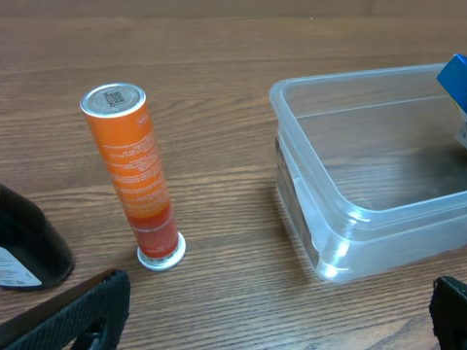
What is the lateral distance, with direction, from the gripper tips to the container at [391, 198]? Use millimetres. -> 104 mm right
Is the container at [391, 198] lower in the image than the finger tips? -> no
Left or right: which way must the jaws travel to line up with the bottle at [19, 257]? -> left
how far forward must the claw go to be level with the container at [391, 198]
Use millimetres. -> approx. 185 mm
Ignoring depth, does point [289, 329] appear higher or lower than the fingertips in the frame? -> lower
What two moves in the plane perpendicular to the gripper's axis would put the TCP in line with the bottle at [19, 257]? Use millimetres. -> 149 mm left, then 49 mm down
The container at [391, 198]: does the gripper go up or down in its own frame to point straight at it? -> down
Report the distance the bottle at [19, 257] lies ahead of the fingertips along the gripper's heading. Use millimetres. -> approx. 70 mm
